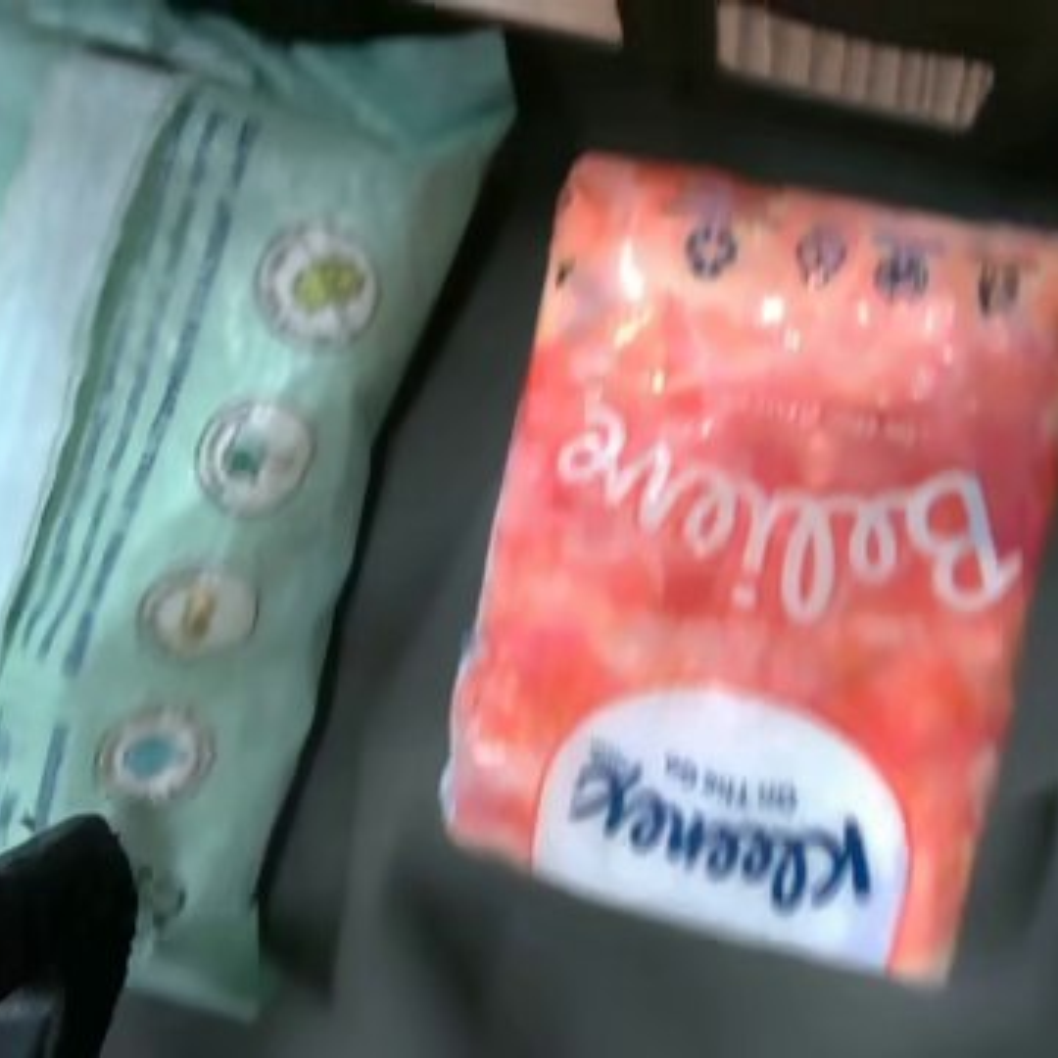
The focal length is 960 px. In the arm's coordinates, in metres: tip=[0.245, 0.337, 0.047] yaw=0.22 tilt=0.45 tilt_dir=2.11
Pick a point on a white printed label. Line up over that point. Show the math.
White printed label: at (718, 809)
Where the gripper would land: (616, 868)
Error right in the picture ≈ 0.011 m
Error up in the picture ≈ 0.008 m
Picture right, in the arm's axes = (cos(yaw), sin(yaw)) = (cos(0.22), sin(0.22)) = (0.976, 0.218)
Picture up, in the arm's axes = (-sin(yaw), cos(yaw)) = (-0.218, 0.976)
Move = error right · picture right + error up · picture up = 0.011 · (0.976, 0.218) + 0.008 · (-0.218, 0.976) = (0.009, 0.010) m
Target = tip + move = (0.245, 0.337) + (0.009, 0.010) = (0.254, 0.347) m
Length of the move = √(0.009² + 0.010²) = 0.013 m
Lined up before the move (within 0.02 m)? 0.013 < 0.02, so yes
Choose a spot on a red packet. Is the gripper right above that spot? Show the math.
Red packet: at (815, 351)
Where the gripper would land: (616, 868)
Error right in the picture ≈ 0.018 m
Error up in the picture ≈ 0.050 m
Picture right, in the arm's axes = (cos(yaw), sin(yaw)) = (cos(0.22), sin(0.22)) = (0.976, 0.218)
Picture up, in the arm's axes = (-sin(yaw), cos(yaw)) = (-0.218, 0.976)
Move = error right · picture right + error up · picture up = 0.018 · (0.976, 0.218) + 0.050 · (-0.218, 0.976) = (0.007, 0.053) m
Target = tip + move = (0.245, 0.337) + (0.007, 0.053) = (0.252, 0.390) m
Length of the move = √(0.007² + 0.053²) = 0.053 m
Lined up (within 0.02 m)? 0.053 ≥ 0.02, so no
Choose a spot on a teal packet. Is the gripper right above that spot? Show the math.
Teal packet: at (19, 656)
Where the gripper would land: (616, 868)
Error right in the picture ≈ -0.063 m
Error up in the picture ≈ 0.019 m
Picture right, in the arm's axes = (cos(yaw), sin(yaw)) = (cos(0.22), sin(0.22)) = (0.976, 0.218)
Picture up, in the arm's axes = (-sin(yaw), cos(yaw)) = (-0.218, 0.976)
Move = error right · picture right + error up · picture up = -0.063 · (0.976, 0.218) + 0.019 · (-0.218, 0.976) = (-0.066, 0.005) m
Target = tip + move = (0.245, 0.337) + (-0.066, 0.005) = (0.179, 0.342) m
Length of the move = √((-0.066)² + 0.005²) = 0.066 m
Lined up (within 0.02 m)? 0.066 ≥ 0.02, so no
